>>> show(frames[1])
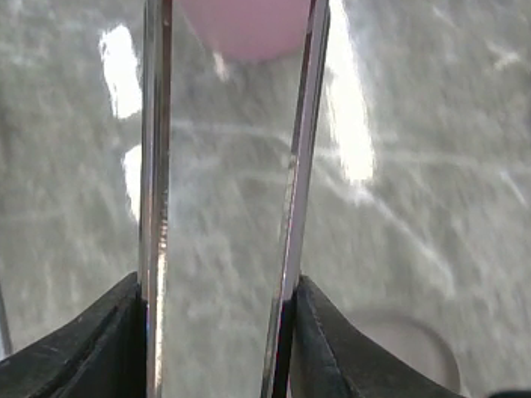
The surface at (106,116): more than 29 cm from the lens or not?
yes

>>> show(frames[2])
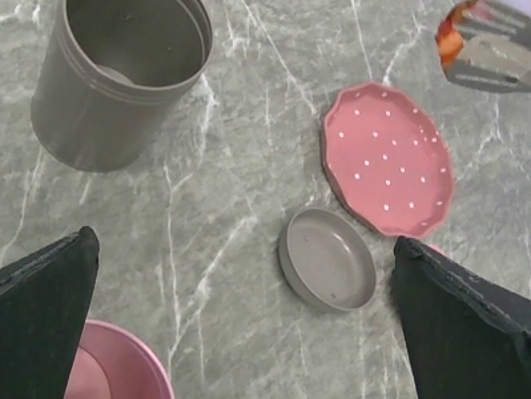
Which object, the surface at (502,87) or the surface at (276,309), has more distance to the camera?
the surface at (276,309)

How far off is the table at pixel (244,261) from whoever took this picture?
approx. 50.4 cm

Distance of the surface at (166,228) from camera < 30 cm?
no

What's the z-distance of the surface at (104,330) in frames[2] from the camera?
approx. 29.2 cm

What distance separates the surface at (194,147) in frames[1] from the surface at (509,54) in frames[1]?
approx. 22.0 cm

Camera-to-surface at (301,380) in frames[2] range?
approx. 49.7 cm

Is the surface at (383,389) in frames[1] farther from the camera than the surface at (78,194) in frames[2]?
no

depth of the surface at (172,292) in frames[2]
approx. 46.1 cm

